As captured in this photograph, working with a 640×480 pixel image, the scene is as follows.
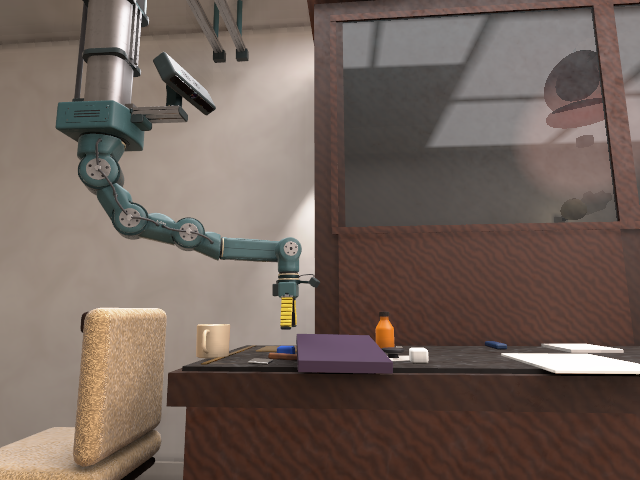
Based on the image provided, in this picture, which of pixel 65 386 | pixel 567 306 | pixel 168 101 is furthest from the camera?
pixel 65 386

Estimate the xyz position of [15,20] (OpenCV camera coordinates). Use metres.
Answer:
(-1.900, -1.370, 2.625)

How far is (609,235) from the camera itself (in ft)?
5.433

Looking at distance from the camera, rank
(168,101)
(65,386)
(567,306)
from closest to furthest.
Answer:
(168,101) < (567,306) < (65,386)

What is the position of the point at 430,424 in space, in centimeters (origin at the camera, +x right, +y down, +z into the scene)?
(25.6, 42.7, 97.3)

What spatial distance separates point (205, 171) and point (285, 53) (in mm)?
908

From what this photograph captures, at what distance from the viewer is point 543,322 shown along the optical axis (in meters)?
1.624

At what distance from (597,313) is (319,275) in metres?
1.082

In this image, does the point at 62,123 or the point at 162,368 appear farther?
the point at 162,368

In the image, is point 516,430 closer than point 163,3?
Yes

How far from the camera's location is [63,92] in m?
2.761

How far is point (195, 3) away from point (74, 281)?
1.729 meters

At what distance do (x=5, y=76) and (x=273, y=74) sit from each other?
182.1 cm

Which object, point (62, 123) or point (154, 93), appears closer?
point (62, 123)

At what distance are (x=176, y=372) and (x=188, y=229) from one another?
0.392 meters

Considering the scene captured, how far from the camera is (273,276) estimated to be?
2447 millimetres

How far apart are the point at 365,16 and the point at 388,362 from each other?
5.196 feet

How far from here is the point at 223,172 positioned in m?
2.577

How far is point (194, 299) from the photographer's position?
2464 mm

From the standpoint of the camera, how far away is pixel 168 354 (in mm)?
2424

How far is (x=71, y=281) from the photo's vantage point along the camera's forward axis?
2.545 meters

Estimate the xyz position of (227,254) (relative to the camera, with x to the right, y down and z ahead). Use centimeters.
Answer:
(-27.6, 4.3, 125.6)

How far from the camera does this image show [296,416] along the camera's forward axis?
1.001 metres
